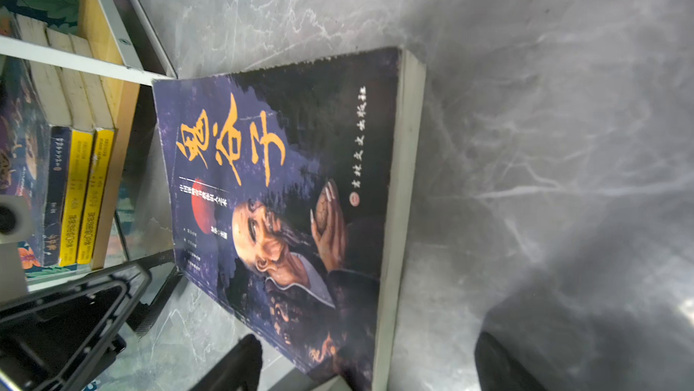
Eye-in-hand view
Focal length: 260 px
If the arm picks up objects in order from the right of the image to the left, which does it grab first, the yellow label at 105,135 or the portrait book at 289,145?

the portrait book

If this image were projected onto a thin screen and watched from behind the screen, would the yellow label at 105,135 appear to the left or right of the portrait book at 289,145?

right

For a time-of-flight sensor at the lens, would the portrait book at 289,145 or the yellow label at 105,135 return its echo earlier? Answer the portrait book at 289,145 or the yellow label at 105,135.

the portrait book

